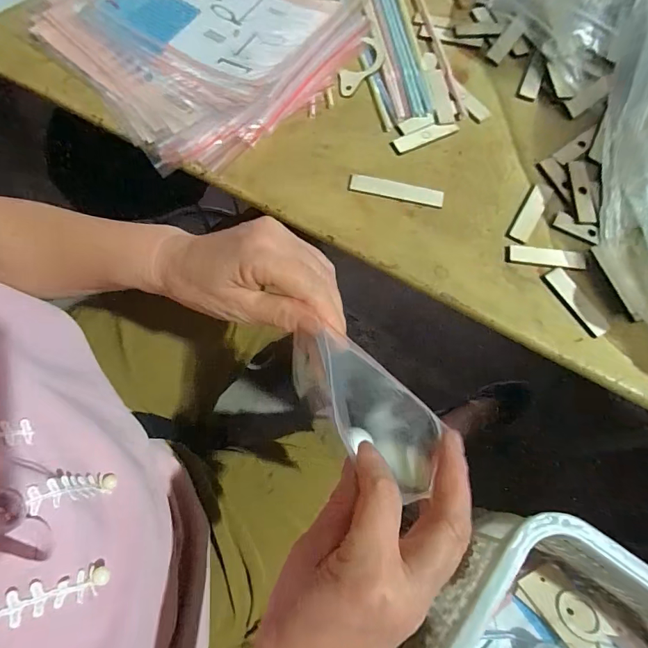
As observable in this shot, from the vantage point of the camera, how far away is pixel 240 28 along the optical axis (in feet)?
1.381

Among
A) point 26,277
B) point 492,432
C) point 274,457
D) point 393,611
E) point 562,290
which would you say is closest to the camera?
point 393,611

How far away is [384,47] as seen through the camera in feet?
1.346

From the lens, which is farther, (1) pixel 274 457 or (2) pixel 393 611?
(1) pixel 274 457

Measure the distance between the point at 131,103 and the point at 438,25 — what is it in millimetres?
306

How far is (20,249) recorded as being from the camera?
0.285 metres

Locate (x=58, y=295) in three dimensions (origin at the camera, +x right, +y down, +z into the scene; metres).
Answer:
(-0.220, -0.022, 0.331)

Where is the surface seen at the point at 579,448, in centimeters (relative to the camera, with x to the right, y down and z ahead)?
(52.1, 25.9, 85.1)

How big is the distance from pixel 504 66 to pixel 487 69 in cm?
1.8

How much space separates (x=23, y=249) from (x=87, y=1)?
0.984 ft

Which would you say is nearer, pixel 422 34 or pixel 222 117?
pixel 222 117

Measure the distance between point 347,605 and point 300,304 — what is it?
0.159 meters

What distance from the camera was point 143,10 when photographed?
0.424m

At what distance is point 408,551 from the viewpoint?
0.191m

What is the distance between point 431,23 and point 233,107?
223 millimetres

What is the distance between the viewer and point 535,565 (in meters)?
0.476

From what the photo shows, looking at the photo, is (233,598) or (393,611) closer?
(393,611)

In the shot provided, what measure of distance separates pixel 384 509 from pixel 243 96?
1.165 feet

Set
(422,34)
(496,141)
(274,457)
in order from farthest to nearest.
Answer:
(274,457) > (422,34) > (496,141)

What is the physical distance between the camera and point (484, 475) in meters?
0.925

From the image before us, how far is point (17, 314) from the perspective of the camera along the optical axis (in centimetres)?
30.1

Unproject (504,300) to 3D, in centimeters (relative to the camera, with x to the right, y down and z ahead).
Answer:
(14.2, -1.7, 33.5)

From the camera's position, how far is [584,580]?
1.535 ft
